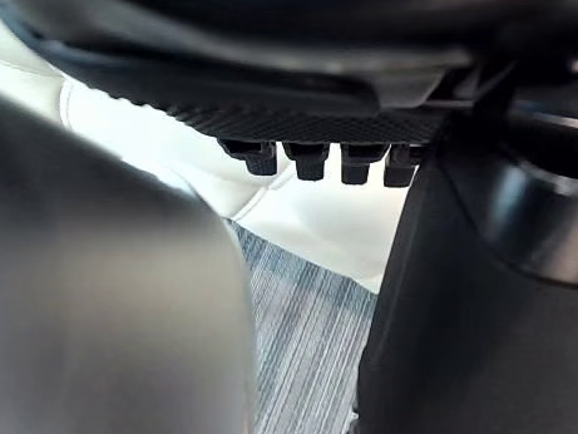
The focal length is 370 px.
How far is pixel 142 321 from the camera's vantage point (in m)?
0.093

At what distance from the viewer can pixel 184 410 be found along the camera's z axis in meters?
0.097

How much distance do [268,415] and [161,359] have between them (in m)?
0.591

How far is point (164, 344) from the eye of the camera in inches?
3.77

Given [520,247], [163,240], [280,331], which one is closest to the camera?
[520,247]

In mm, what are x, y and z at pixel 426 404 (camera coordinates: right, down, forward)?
(23, 32, 60)

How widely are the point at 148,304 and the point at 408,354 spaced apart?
6.4 cm

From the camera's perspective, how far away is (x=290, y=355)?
634 mm

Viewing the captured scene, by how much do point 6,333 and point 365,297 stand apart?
655 mm

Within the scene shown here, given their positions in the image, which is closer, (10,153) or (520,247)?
(520,247)

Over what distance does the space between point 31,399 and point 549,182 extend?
0.282 feet

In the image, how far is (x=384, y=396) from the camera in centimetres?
6.8

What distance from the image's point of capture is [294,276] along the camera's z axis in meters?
0.653

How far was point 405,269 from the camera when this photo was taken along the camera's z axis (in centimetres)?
6.3

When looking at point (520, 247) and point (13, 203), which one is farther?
point (13, 203)

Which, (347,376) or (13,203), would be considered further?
(347,376)

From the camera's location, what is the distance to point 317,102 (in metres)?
0.056

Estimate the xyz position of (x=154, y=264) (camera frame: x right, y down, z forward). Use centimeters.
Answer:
(-3.4, 1.2, 10.2)

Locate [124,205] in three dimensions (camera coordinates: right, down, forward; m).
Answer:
(-0.040, -0.003, 0.099)

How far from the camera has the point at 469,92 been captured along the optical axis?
5.0 cm

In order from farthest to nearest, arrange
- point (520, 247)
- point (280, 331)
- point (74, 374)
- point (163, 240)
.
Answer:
point (280, 331) → point (163, 240) → point (74, 374) → point (520, 247)

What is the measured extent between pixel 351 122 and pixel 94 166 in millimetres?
66
